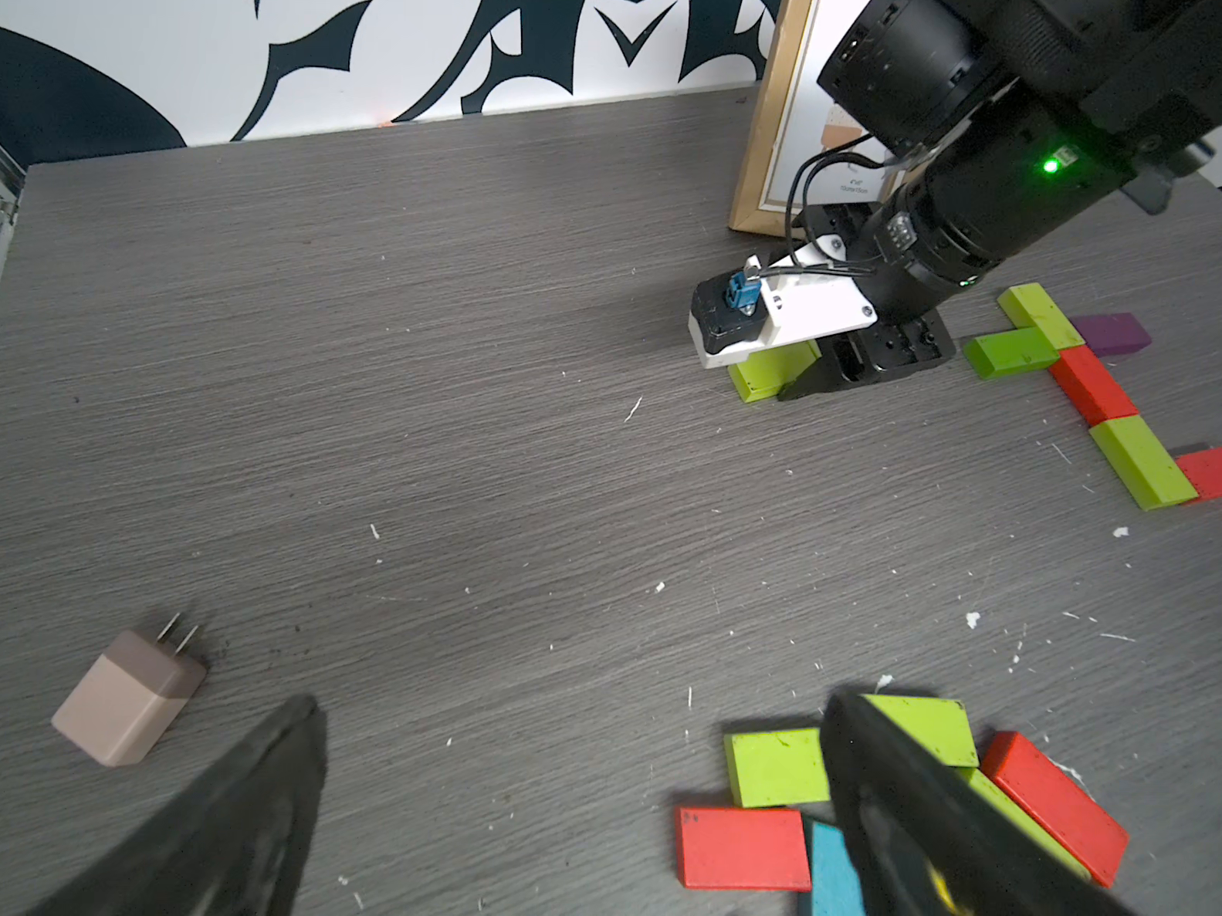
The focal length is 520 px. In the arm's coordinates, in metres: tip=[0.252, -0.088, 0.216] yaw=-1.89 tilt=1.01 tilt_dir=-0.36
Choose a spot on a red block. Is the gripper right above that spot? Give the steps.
Red block: at (744, 850)
Going straight down, the gripper lands at: (544, 751)
Error right in the image ≈ 0.094 m
Error up in the image ≈ -0.039 m
Image right, in the arm's axes = (cos(yaw), sin(yaw)) = (cos(-1.89), sin(-1.89)) = (-0.314, -0.949)
Image up, in the arm's axes = (-sin(yaw), cos(yaw)) = (0.949, -0.314)
Move = error right × image right + error up × image up = 0.094 × (-0.314, -0.949) + (-0.039) × (0.949, -0.314) = (-0.067, -0.077) m
Target = tip + move = (0.252, -0.088) + (-0.067, -0.077) = (0.185, -0.165) m
Length of the move = √((-0.067)² + (-0.077)²) = 0.102 m
Lined up (within 0.02 m)? 0.102 ≥ 0.02, so no
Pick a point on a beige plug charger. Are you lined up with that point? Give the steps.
Beige plug charger: at (142, 679)
Going straight down, the gripper lands at: (544, 751)
Error right in the image ≈ -0.195 m
Error up in the image ≈ 0.029 m
Image right, in the arm's axes = (cos(yaw), sin(yaw)) = (cos(-1.89), sin(-1.89)) = (-0.314, -0.949)
Image up, in the arm's axes = (-sin(yaw), cos(yaw)) = (0.949, -0.314)
Move = error right × image right + error up × image up = -0.195 × (-0.314, -0.949) + 0.029 × (0.949, -0.314) = (0.089, 0.176) m
Target = tip + move = (0.252, -0.088) + (0.089, 0.176) = (0.341, 0.088) m
Length of the move = √(0.089² + 0.176²) = 0.197 m
Lined up (within 0.02 m)? 0.197 ≥ 0.02, so no
